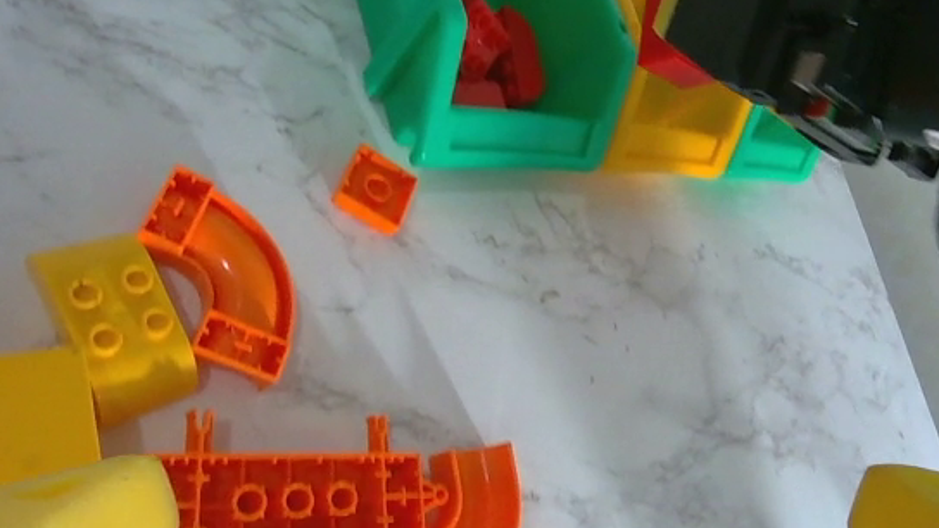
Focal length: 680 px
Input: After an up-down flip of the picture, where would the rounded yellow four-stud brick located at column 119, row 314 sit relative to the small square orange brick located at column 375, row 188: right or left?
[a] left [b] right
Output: a
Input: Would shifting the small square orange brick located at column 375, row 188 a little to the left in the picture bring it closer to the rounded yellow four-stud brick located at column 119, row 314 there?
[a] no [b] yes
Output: b
